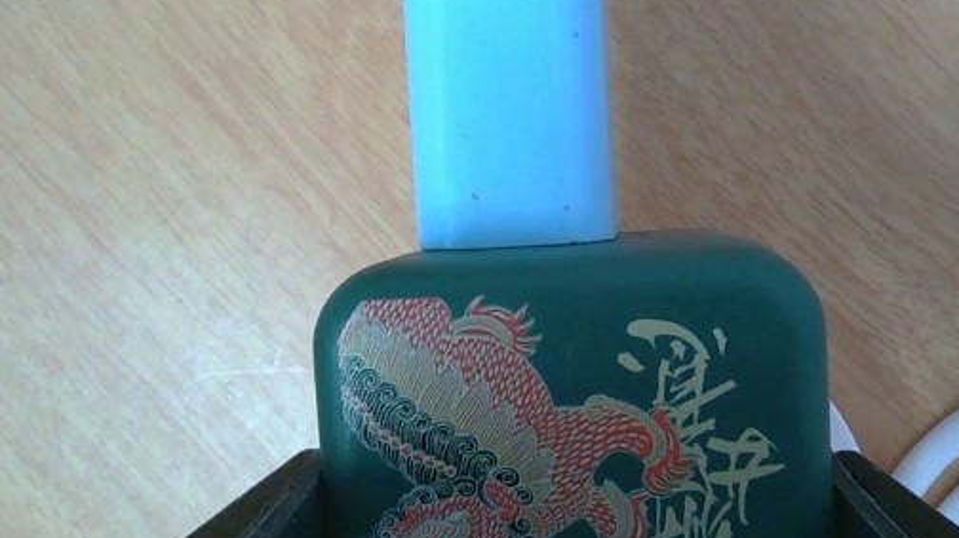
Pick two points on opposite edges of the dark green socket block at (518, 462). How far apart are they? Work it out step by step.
Physical size ≈ 5.4 cm
Edges: (324, 466), (830, 458)
Size in the image = √((830 − 324)² + (466 − 458)²) = 506 px
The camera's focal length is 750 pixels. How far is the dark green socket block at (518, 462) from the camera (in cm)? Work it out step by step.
Depth = focal length × physical size ÷ size in the image = 750 × 5.4 ÷ 506 = 8.0 cm
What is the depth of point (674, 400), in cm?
7.7
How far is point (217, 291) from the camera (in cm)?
17.4
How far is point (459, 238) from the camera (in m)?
0.093
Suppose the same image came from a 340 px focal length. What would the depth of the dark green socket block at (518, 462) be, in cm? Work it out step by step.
Depth = focal length × physical size ÷ size in the image = 340 × 5.4 ÷ 506 = 3.6 cm
